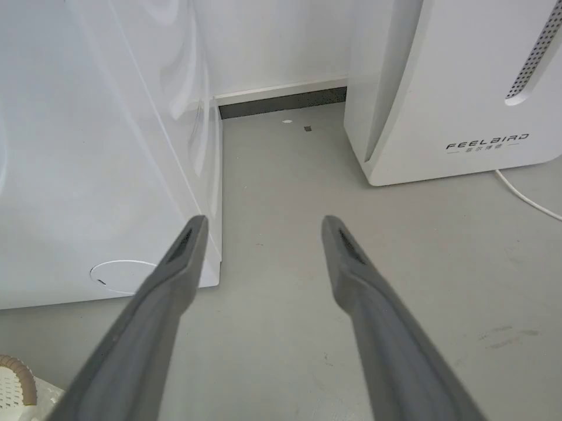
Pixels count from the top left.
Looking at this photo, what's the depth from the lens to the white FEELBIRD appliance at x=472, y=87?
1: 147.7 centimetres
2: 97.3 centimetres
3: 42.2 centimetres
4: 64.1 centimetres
3: 42.2 centimetres
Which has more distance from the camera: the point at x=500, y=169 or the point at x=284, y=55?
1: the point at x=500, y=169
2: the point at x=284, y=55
2: the point at x=284, y=55
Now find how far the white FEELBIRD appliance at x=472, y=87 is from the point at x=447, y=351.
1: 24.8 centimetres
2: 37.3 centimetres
2: 37.3 centimetres
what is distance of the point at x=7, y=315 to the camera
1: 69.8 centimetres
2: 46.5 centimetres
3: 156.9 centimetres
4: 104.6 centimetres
2: 46.5 centimetres
